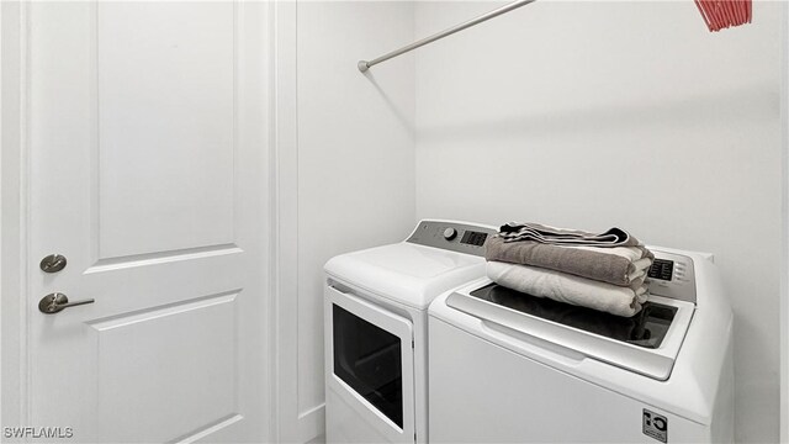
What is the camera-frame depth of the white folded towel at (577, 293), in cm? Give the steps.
Opposite edges: (486, 275), (647, 290)
Physical size parallel to the image plane ≈ 39.8 cm
Size in pixels = √((647 − 486)² + (290 − 275)²) = 162 px
Focal length ≈ 330 px
Depth = focal length × physical size ÷ size in pixels = 330 × 39.8 ÷ 162 = 81.1 cm
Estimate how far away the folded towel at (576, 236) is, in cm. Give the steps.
Opposite edges: (497, 232), (636, 239)
Physical size parallel to the image plane ≈ 38.0 cm
Size in pixels = √((636 − 497)² + (239 − 232)²) = 139 px
Depth = focal length × physical size ÷ size in pixels = 330 × 38.0 ÷ 139 = 90.2 cm
